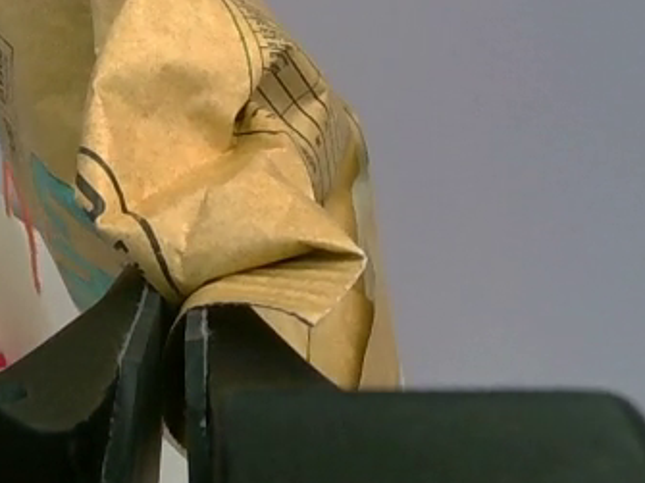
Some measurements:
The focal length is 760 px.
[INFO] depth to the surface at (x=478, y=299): 0.61 metres.
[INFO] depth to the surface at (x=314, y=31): 0.53 metres.
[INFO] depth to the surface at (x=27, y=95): 0.15 metres.
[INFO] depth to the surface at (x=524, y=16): 0.46 metres.
